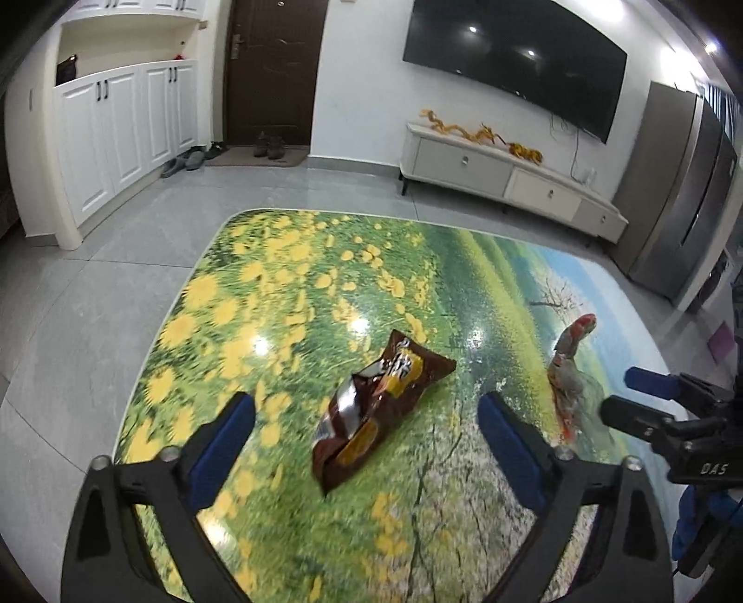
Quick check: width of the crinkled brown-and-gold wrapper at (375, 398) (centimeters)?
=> 3.7 cm
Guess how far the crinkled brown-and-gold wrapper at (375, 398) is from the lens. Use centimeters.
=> 13.4 cm
